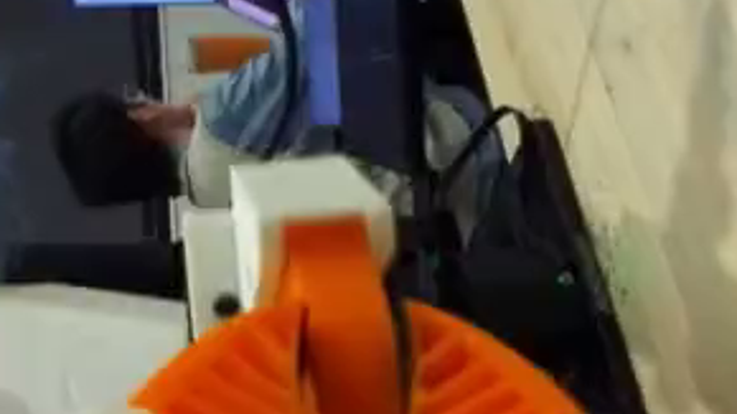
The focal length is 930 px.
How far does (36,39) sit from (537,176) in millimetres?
2142

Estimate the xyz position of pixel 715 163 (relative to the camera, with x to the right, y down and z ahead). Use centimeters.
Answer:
(12.8, -1.6, 35.0)

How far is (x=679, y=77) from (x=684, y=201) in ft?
0.160

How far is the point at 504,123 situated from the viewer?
54.0 centimetres

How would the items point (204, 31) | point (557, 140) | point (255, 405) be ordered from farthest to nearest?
point (204, 31)
point (557, 140)
point (255, 405)

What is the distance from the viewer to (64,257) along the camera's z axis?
1.178ft

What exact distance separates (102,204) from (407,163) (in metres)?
0.900

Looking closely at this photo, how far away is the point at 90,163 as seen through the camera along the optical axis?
151.6 cm

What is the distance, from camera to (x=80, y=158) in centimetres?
151.5

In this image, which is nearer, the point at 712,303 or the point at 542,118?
the point at 712,303

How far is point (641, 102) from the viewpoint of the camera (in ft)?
1.320

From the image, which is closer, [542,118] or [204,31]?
[542,118]

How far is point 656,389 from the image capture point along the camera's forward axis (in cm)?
40.0

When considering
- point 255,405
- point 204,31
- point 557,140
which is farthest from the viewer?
point 204,31

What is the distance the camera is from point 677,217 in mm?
379

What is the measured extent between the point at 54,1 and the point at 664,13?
7.500 ft

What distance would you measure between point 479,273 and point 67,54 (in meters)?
2.140

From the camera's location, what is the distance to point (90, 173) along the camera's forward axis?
151.8cm

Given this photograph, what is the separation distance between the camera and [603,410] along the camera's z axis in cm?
42.6

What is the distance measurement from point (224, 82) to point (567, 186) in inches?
43.13

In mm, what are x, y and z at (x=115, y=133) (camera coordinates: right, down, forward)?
(-417, -121, 1530)

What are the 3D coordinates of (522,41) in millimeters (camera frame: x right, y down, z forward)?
(85, -92, 529)
